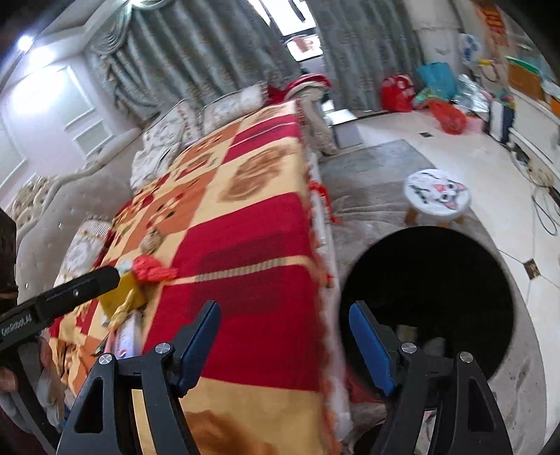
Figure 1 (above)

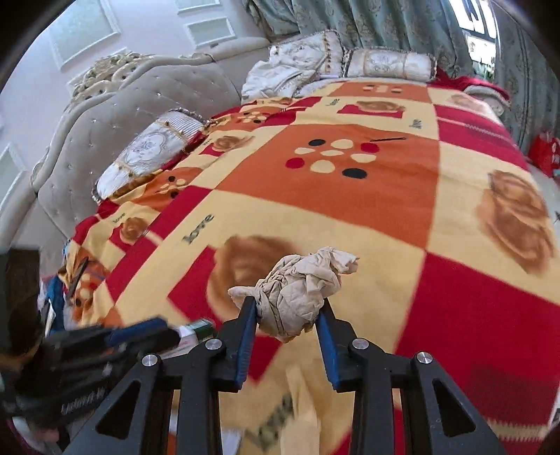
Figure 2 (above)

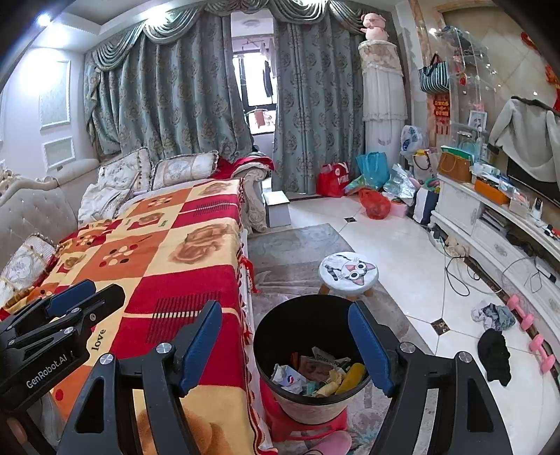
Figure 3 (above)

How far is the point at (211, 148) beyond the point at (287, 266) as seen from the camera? 529 mm.
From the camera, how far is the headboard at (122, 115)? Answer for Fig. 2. 727 mm.
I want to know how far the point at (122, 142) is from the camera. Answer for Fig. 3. 1594 mm.
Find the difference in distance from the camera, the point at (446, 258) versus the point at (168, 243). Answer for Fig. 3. 570 mm.
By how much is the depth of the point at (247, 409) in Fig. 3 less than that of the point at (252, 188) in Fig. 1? 178 mm.
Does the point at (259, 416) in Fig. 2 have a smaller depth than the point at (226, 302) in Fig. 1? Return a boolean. True
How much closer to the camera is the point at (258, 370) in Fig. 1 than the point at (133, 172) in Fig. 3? 1458 mm.
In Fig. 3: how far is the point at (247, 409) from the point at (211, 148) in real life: 2029 mm.
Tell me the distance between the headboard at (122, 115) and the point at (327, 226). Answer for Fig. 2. 1209 mm.
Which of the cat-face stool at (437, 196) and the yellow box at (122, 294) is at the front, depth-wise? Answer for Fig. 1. The yellow box.
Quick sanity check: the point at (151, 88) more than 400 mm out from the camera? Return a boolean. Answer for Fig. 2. True
